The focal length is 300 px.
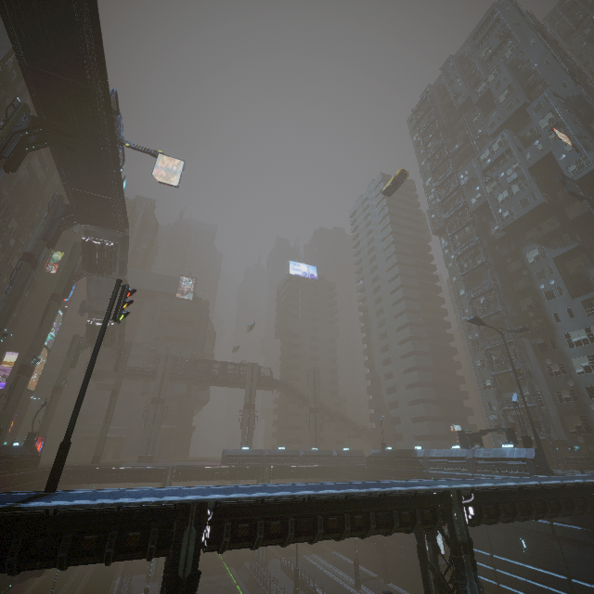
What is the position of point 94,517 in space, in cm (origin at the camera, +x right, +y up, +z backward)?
(-694, -754, -1016)

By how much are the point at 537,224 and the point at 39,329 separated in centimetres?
6516

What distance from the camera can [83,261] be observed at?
37750mm

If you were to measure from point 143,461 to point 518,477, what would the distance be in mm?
50273

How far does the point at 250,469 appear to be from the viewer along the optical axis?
4356cm

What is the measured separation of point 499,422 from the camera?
40.8 metres

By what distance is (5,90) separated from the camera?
29594 mm

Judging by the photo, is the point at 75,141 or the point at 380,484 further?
the point at 75,141

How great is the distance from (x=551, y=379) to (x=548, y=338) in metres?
4.96

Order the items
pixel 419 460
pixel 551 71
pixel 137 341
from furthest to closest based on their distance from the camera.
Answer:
pixel 137 341 > pixel 551 71 > pixel 419 460

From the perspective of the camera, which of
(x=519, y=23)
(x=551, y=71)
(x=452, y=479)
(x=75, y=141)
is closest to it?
(x=452, y=479)

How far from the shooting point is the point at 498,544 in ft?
83.8

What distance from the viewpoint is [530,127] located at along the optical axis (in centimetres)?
4428

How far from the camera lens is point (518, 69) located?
47938 millimetres

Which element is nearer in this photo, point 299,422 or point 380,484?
point 380,484

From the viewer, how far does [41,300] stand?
47562 millimetres

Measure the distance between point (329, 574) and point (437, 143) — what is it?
73028 millimetres

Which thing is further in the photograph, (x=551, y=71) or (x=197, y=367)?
(x=197, y=367)

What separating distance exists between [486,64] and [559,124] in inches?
1049

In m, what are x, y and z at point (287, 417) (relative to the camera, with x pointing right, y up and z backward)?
(-2.40, -29.54, -73.00)

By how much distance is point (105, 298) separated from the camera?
43.6m

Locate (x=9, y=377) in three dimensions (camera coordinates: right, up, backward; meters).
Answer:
(-40.71, -11.38, -42.09)

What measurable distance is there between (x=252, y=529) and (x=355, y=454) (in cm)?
4370
